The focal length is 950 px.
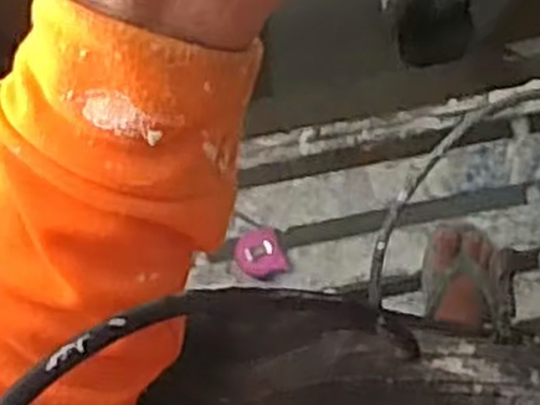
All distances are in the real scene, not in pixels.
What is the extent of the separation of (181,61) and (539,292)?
3.871 ft

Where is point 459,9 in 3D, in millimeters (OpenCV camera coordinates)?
(423, -429, 2152)

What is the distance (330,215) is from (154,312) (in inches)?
45.62

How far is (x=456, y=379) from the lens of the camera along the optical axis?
409 millimetres

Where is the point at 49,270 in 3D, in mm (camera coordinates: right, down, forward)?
(-73, 22, 312)

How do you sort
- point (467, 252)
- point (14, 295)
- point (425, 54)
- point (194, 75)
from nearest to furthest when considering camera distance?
1. point (194, 75)
2. point (14, 295)
3. point (467, 252)
4. point (425, 54)

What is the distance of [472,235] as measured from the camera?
4.394ft

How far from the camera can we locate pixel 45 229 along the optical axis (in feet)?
0.997

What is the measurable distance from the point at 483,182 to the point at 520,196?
0.197 feet

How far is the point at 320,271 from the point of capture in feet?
4.504

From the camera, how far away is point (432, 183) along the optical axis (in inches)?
53.80

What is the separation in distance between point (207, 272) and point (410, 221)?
298 mm

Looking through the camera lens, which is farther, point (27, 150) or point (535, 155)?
point (535, 155)

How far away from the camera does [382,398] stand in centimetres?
40.6

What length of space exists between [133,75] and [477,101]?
1128 mm

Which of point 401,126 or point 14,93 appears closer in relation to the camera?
point 14,93

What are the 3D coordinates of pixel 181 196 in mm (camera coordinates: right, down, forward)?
(-28, -2, 305)

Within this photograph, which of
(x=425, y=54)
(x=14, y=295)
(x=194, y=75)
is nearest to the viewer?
(x=194, y=75)

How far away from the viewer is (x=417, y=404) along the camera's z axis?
0.404 m

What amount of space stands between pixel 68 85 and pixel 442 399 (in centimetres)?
21.4

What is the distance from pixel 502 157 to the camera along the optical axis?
4.480ft

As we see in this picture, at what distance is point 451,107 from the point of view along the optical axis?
136.8cm

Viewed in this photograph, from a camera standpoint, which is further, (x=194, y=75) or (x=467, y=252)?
(x=467, y=252)
